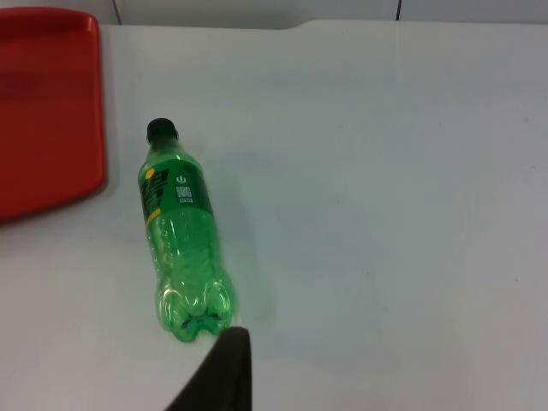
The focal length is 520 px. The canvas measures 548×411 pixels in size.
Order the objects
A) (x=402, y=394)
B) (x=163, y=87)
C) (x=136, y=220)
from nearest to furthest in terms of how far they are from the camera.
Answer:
(x=402, y=394), (x=136, y=220), (x=163, y=87)

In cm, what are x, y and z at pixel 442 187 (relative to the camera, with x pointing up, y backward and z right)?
(3.3, -52.7, 17.0)

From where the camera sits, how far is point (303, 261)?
0.47 m

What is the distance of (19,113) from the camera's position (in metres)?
0.61

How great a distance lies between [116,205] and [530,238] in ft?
1.30

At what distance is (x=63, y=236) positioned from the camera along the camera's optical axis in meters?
0.50

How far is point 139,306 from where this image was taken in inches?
17.73

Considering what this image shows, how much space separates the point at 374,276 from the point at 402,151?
0.539 ft

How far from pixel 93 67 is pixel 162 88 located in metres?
0.10

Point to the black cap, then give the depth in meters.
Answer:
[161,129], 0.531 meters

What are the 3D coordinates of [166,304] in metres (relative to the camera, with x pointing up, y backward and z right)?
(-0.065, -0.404, -0.082)

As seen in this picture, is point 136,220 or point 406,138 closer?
point 136,220

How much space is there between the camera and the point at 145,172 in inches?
18.85

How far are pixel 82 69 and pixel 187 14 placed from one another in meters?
0.17

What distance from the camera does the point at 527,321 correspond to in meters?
0.43

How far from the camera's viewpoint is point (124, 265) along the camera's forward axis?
18.80 inches

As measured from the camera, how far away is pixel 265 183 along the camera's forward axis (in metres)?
0.54

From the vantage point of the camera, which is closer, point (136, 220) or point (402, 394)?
point (402, 394)
